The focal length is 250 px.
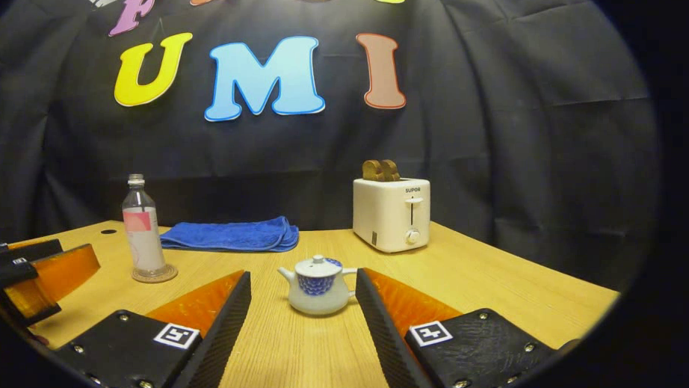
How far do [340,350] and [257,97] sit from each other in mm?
663

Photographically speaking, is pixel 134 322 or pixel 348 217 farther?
pixel 348 217

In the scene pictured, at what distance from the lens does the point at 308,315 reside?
0.878ft

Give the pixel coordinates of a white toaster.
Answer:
[392,214]

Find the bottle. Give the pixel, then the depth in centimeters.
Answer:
[143, 239], 26.3 centimeters

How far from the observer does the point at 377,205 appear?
481 mm

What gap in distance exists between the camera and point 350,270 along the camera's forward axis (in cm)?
29.9

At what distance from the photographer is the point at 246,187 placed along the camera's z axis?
0.607 meters

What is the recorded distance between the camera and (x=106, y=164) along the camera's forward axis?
1.570 ft

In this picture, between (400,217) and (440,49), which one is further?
(440,49)

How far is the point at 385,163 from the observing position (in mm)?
540

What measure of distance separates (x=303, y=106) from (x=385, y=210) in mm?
393

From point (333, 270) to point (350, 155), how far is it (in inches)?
17.99

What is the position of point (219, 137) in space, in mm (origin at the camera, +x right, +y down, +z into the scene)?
(-338, -171, 568)

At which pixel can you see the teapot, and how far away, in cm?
[316, 284], 25.5 cm

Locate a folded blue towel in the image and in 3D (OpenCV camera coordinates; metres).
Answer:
[230, 235], at (-0.265, 0.117, 0.515)

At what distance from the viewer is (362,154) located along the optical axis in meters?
0.673

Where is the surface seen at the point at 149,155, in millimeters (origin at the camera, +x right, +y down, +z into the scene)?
(-571, -116, 521)

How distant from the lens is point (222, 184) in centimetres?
59.0

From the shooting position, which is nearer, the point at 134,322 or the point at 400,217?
the point at 134,322

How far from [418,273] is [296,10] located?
0.940m
